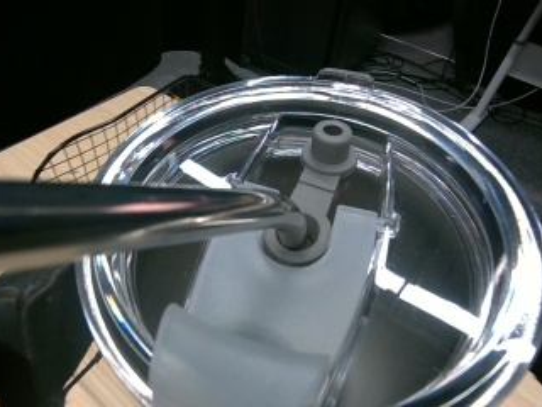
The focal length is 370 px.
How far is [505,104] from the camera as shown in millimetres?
1852

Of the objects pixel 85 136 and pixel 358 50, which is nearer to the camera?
pixel 85 136

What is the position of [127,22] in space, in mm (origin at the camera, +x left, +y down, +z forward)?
(546, -687, 1373)

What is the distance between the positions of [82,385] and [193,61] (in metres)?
1.670

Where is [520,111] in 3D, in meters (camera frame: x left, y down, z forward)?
(-1.256, -0.465, 1.887)

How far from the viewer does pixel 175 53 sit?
1.749 meters

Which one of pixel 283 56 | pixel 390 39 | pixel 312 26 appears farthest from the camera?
pixel 390 39

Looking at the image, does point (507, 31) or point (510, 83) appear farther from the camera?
point (510, 83)

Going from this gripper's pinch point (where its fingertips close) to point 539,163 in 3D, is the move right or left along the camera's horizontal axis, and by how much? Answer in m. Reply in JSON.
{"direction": "right", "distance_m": 1.176}

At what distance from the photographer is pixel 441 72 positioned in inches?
80.45

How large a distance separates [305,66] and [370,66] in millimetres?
517

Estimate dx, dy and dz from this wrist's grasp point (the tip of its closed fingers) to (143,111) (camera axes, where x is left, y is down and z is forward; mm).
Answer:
(216, -161, 484)

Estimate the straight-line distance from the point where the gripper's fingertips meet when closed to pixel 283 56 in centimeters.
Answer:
174.0

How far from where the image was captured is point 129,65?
4.806ft

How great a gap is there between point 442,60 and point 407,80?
253 millimetres

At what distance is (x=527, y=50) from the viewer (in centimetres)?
155.0

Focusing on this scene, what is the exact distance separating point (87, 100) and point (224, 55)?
0.657m

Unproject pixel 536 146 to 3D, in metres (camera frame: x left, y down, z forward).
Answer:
(-1.224, -0.262, 1.734)

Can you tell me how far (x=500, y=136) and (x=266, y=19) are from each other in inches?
47.70

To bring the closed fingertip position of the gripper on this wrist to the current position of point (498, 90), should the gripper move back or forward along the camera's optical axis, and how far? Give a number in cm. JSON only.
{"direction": "forward", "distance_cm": 170.7}

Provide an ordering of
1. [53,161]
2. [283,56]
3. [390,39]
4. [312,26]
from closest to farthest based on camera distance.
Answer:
[53,161] < [312,26] < [283,56] < [390,39]

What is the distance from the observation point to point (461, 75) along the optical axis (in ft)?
6.170

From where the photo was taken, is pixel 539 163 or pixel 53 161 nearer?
pixel 53 161

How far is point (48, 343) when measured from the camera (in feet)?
0.198

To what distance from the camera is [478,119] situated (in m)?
1.750

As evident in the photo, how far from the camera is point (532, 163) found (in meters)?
1.647

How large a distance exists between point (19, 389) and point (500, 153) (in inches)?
76.51
